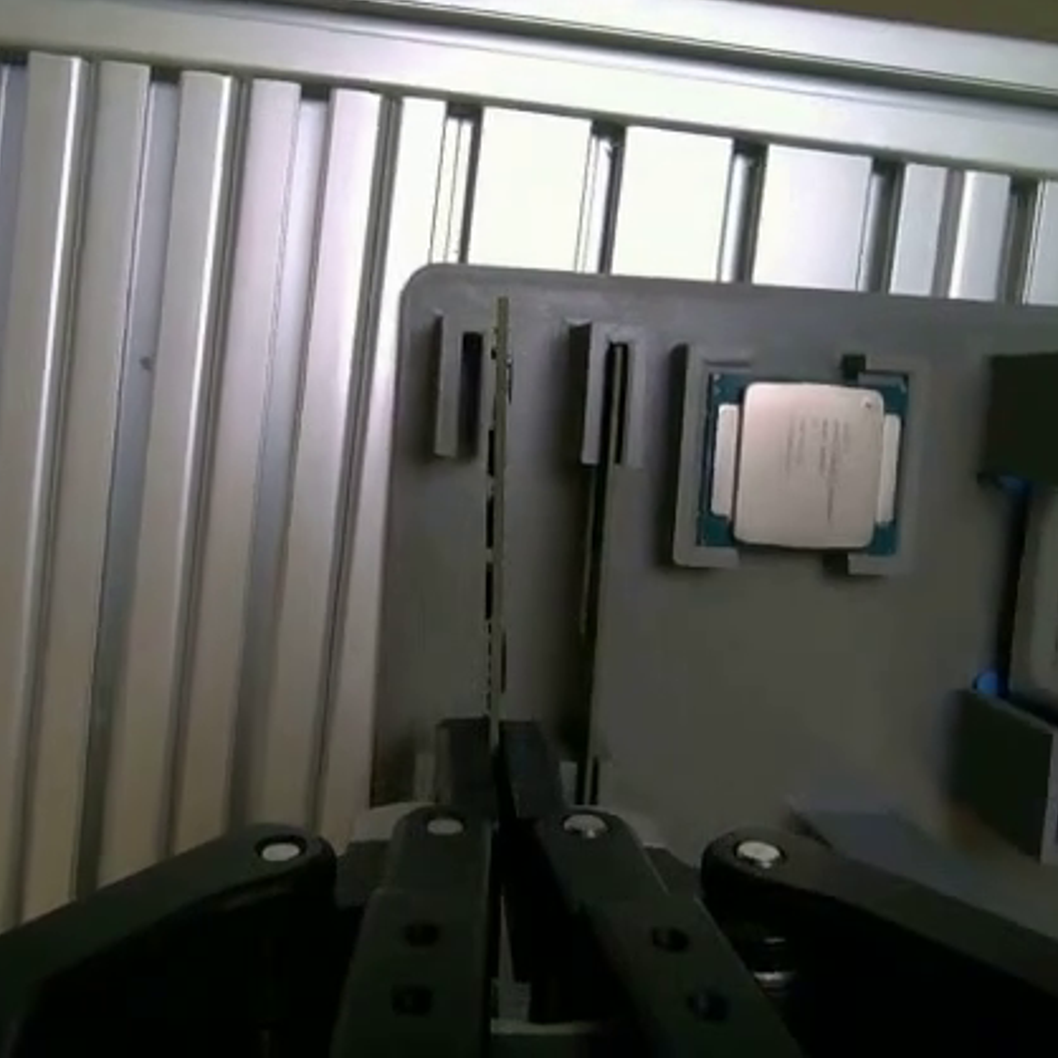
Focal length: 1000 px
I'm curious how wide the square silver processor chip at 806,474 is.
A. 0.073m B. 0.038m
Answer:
B
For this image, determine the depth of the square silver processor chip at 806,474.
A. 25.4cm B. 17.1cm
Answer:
A
